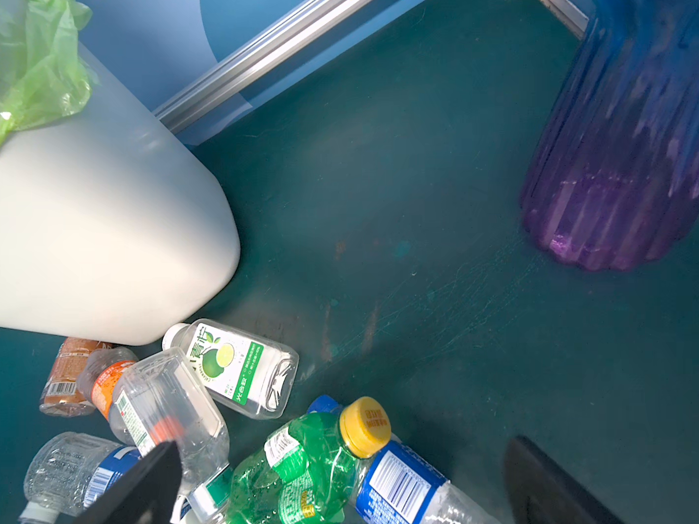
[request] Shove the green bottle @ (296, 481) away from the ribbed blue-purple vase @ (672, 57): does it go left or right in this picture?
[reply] Left.
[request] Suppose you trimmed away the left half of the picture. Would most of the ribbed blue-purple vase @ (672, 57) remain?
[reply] Yes.
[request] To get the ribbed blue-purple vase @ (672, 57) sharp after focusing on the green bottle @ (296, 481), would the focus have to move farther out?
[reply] No.
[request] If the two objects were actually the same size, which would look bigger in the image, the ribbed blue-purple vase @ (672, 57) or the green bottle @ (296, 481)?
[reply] The ribbed blue-purple vase.
